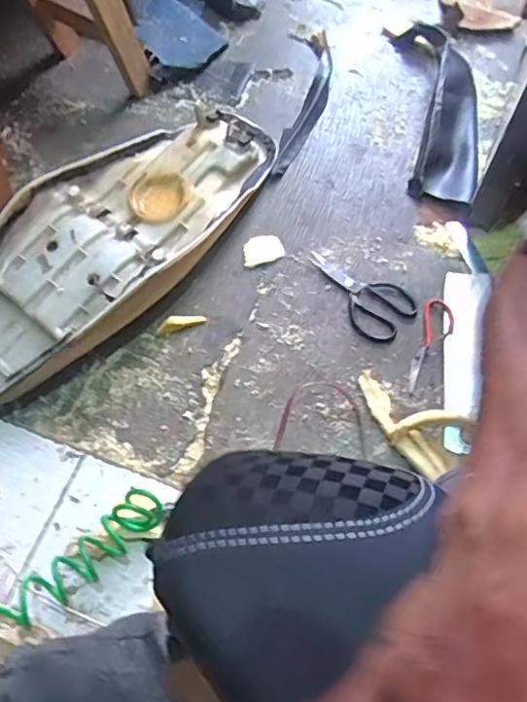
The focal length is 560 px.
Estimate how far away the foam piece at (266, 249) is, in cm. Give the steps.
Edges: (243, 258), (284, 247)
True size across the line of sight ≈ 7.4 cm
Size in pixels = √((284 - 243)² + (258 - 247)²) = 42 px
Depth = focal length · true size / size in pixels = 560 · 7.4 / 42 = 98.7 cm
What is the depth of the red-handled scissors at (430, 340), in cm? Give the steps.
Edges: (435, 297), (412, 393)
True size across the line of sight ≈ 15.7 cm
Size in pixels = √((435 - 412)² + (393 - 297)²) = 99 px
Depth = focal length · true size / size in pixels = 560 · 15.7 / 99 = 88.8 cm
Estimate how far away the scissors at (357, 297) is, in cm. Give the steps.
Edges: (310, 261), (417, 304)
True size across the line of sight ≈ 19.6 cm
Size in pixels = √((417 - 310)² + (304 - 261)²) = 115 px
Depth = focal length · true size / size in pixels = 560 · 19.6 / 115 = 95.4 cm
